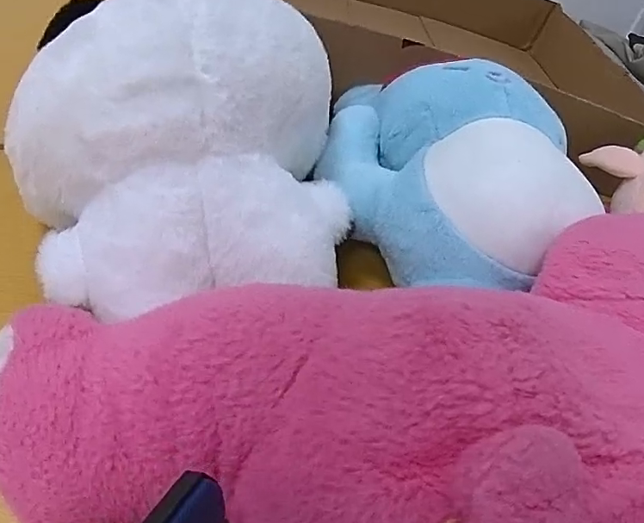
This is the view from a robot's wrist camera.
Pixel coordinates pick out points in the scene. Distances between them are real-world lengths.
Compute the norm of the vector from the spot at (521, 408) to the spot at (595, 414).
Somewhere around 2.0 centimetres.

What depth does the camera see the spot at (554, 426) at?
Around 10.5 centimetres.

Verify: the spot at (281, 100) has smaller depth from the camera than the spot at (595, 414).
Nope.

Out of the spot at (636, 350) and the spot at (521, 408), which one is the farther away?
It's the spot at (636, 350).

